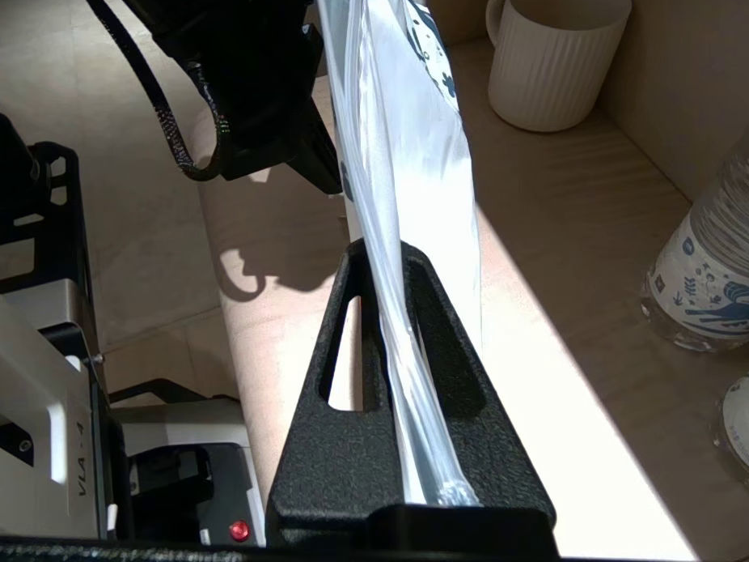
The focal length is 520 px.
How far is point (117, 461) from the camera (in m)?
0.485
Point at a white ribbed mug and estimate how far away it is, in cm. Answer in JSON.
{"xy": [551, 53], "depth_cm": 37.9}
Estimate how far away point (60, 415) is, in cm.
39.1
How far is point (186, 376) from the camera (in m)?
1.154
